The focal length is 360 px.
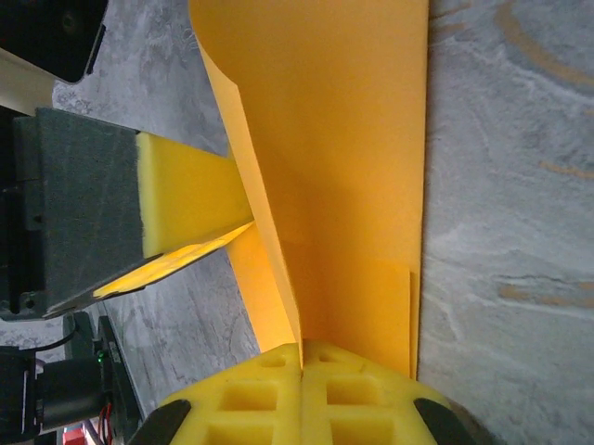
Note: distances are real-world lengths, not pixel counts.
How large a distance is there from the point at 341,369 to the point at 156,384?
23.3cm

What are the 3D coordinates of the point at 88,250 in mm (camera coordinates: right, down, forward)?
(-59, 8, 101)

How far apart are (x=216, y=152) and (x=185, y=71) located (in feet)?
0.239

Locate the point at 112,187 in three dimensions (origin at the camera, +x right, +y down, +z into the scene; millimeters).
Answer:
(-51, -10, 100)

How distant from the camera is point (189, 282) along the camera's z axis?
0.200 meters

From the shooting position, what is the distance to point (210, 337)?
17.5 cm

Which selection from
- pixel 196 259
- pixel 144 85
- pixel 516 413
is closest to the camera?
pixel 516 413

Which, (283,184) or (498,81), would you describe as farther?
(283,184)

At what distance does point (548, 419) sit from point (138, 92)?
0.347 m

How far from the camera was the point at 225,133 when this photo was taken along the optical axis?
163 mm

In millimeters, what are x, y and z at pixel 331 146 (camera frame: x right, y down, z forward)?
(8, -19, 91)

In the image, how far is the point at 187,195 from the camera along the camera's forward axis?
0.103 m

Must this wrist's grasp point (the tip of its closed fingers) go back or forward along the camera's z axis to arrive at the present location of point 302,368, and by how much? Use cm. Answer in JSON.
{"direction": "back", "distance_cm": 1.8}

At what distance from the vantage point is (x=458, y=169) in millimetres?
70

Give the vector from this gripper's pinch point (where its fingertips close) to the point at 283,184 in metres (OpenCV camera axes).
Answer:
(-0.005, -0.046, 0.006)

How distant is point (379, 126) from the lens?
0.082m

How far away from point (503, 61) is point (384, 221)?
0.038 m

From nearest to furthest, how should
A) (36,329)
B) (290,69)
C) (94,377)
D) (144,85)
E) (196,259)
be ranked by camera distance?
(290,69), (196,259), (144,85), (94,377), (36,329)

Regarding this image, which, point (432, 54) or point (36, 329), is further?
point (36, 329)

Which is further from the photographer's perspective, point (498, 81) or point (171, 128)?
point (171, 128)

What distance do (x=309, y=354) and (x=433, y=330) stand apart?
28mm

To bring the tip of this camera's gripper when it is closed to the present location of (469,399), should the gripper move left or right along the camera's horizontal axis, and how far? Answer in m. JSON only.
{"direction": "right", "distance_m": 0.031}

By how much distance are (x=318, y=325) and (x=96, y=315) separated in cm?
50.1

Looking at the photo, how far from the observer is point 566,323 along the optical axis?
0.056 meters

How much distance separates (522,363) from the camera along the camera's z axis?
0.199ft

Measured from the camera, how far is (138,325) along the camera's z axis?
1.015 feet

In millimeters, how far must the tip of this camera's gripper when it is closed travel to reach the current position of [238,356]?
65
